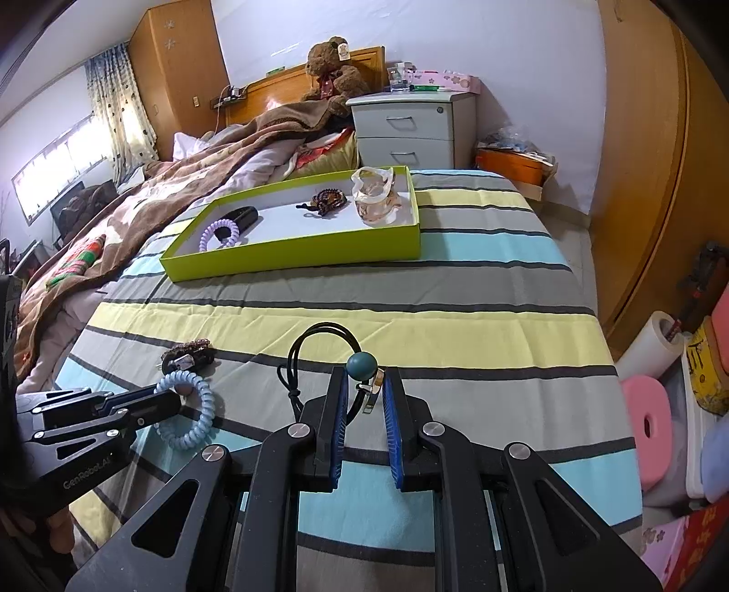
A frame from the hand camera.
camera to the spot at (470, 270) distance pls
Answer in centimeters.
I'd estimate 21.1 cm.
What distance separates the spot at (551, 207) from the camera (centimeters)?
I'd estimate 109.6 cm.
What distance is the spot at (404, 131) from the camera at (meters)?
That's 0.853 m.
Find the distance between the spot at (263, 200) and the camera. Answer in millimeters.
It's 350 mm away.
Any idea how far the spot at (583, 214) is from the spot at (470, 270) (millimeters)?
About 1343 mm.
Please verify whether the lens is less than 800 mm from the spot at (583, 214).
no
